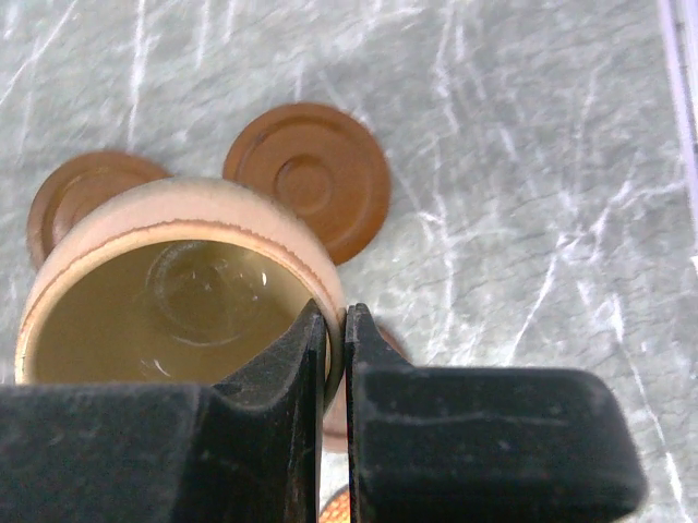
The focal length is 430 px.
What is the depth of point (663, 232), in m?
0.28
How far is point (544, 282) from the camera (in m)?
0.28
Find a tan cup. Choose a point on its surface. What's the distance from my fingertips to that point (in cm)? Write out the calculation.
Where the fingertips would meet: at (348, 307), depth ~ 14.9 cm
Tan cup: at (172, 283), depth ~ 19.2 cm
Ahead = object depth - fingertip depth = 19.2 - 14.9 = 4.3 cm
Right of the fingertips ~ -7.9 cm
Down from the fingertips ~ -0.5 cm
Distance = sqrt(ahead**2 + right**2 + down**2) = sqrt(4.3**2 + (-7.9)**2 + (-0.5)**2) = 9.0 cm
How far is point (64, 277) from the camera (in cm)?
10.8
